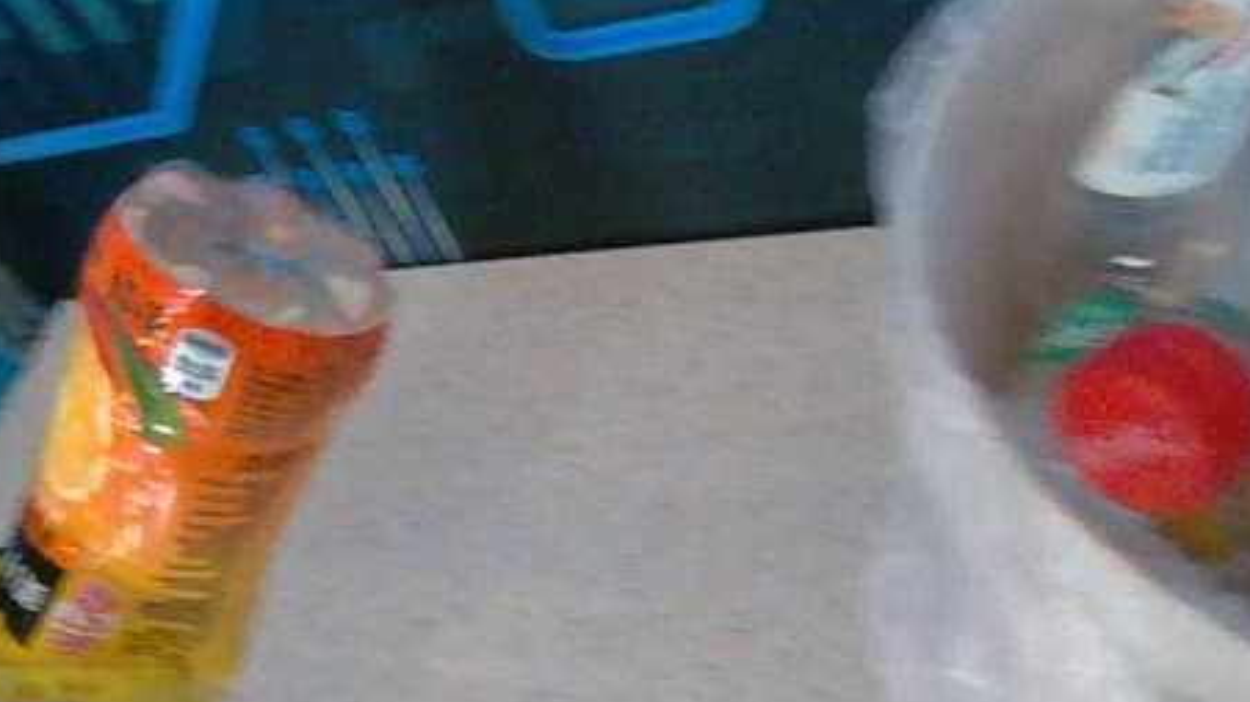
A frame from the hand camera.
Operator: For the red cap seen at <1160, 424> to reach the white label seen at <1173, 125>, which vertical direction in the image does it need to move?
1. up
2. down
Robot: 1
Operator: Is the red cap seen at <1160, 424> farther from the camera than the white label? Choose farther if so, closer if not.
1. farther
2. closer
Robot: 2
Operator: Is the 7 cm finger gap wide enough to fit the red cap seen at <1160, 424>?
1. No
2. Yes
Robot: 2
